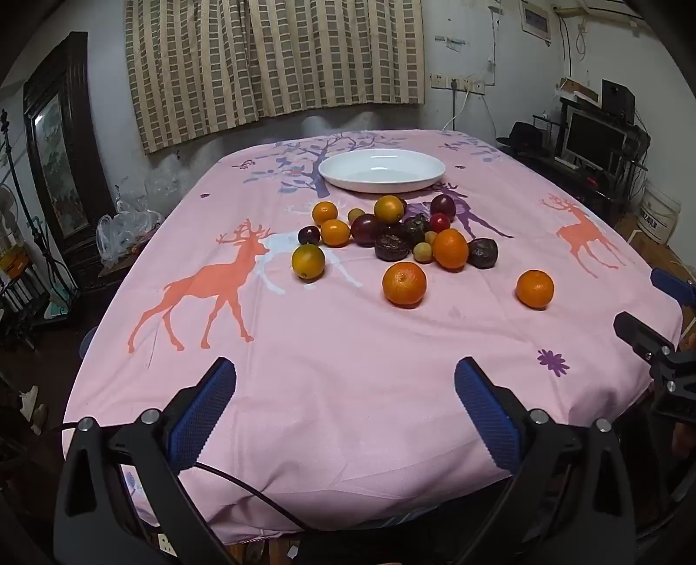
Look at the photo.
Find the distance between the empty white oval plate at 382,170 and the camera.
21.6 in
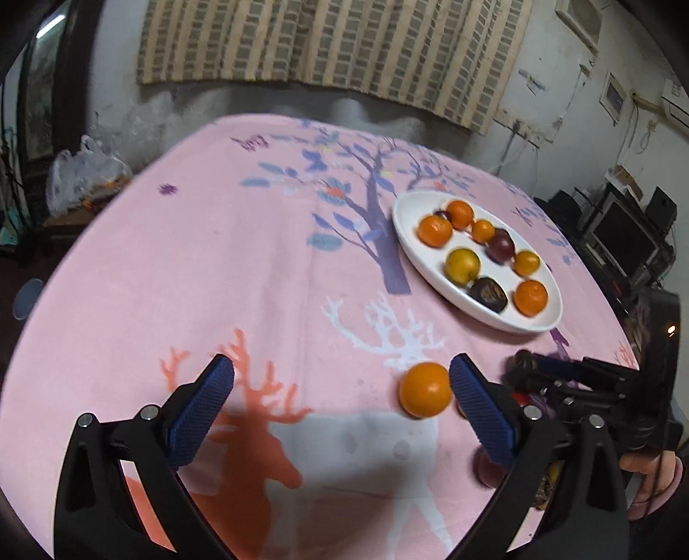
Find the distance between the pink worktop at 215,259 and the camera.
8.2 in
